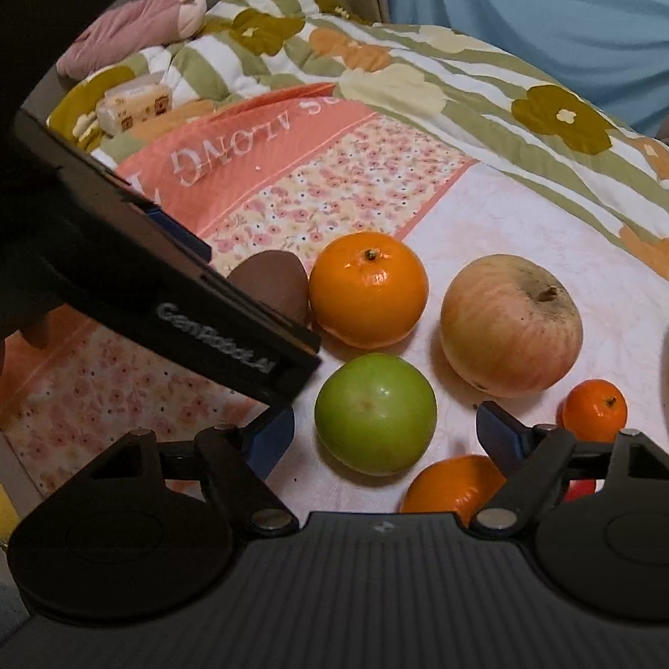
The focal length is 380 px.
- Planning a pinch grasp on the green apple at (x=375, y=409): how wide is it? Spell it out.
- two inches
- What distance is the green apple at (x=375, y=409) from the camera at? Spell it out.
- six inches
